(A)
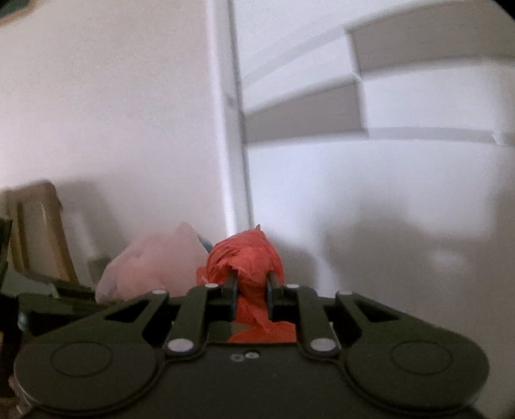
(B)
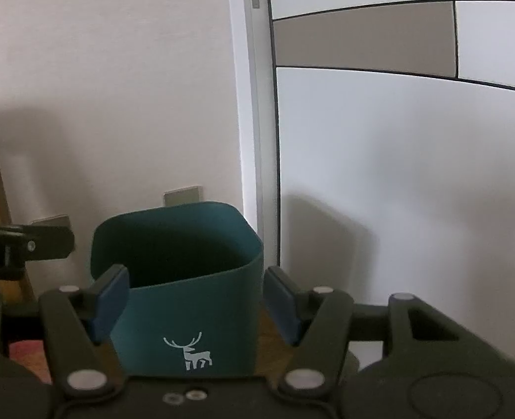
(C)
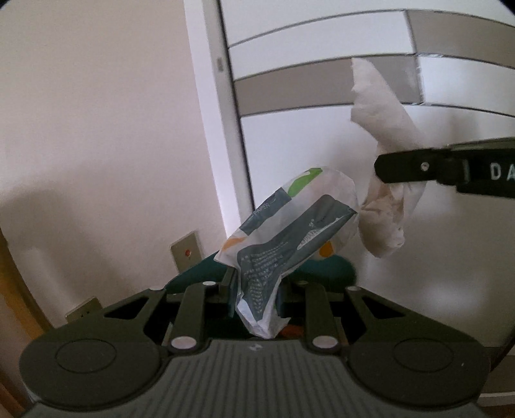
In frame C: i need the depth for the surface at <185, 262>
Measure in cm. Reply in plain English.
From the lens, the surface at <185, 262> is about 64.9 centimeters away.
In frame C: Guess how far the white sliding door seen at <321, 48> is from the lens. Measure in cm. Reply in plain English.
The camera is separated from the white sliding door seen at <321, 48> by 41.3 centimeters.
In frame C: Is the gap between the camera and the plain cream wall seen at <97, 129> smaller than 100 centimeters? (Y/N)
Y
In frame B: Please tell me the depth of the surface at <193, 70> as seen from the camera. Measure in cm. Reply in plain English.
The distance between the lens and the surface at <193, 70> is 62.1 centimeters.
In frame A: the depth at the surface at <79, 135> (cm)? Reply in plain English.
The distance from the camera to the surface at <79, 135> is 61.8 centimeters.
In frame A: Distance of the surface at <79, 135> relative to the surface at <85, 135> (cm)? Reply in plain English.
As the crow flies, the surface at <85, 135> to the surface at <79, 135> is 2.0 centimeters.
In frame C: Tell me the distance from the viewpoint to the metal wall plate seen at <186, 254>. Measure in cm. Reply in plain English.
Along the camera's viewing axis, the metal wall plate seen at <186, 254> is 64.9 centimeters out.
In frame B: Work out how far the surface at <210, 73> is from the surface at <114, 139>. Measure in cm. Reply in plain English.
Taking depth into account, the surface at <210, 73> and the surface at <114, 139> are 20.6 centimeters apart.
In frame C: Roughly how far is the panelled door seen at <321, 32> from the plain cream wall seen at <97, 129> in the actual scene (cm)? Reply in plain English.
As the crow flies, the panelled door seen at <321, 32> to the plain cream wall seen at <97, 129> is 53.3 centimeters.
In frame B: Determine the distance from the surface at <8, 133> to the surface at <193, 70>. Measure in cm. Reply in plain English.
Taking depth into account, the surface at <8, 133> and the surface at <193, 70> are 34.5 centimeters apart.
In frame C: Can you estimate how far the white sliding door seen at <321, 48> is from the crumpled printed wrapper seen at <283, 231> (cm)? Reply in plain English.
The direct distance between the crumpled printed wrapper seen at <283, 231> and the white sliding door seen at <321, 48> works out to 48.7 centimeters.
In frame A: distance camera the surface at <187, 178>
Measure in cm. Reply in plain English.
The distance from the camera to the surface at <187, 178> is 80.0 centimeters.
